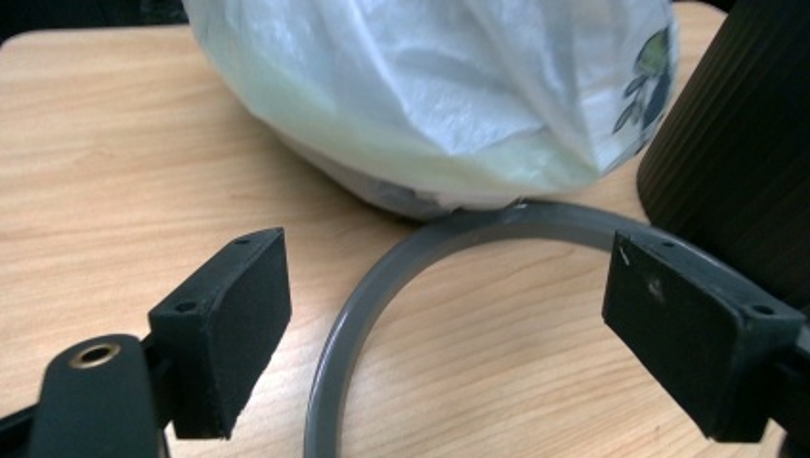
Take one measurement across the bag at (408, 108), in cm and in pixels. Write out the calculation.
Actual size: about 17.4 cm
Edge pixels: (247, 108), (667, 108)
Size in the image = 667 - 247 = 420 px
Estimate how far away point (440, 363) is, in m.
0.199
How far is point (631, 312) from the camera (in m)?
0.088
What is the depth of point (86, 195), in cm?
24.3
